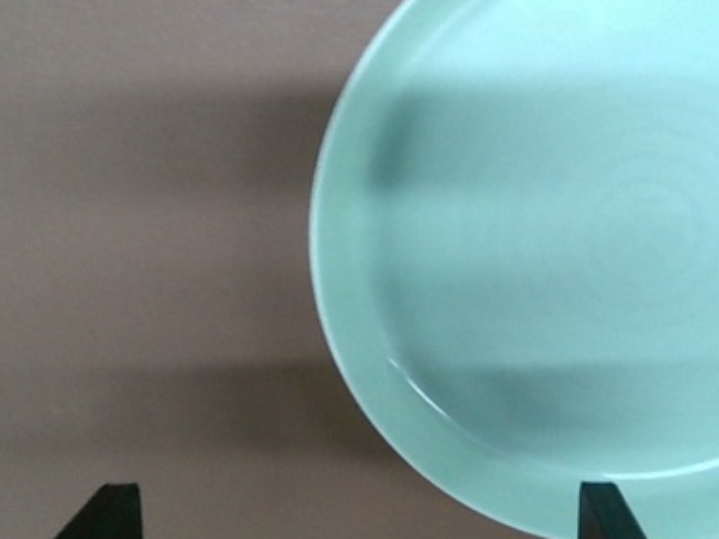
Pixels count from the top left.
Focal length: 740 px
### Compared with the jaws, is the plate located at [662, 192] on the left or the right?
right

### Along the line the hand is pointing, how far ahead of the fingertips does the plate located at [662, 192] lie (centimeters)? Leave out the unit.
4.9

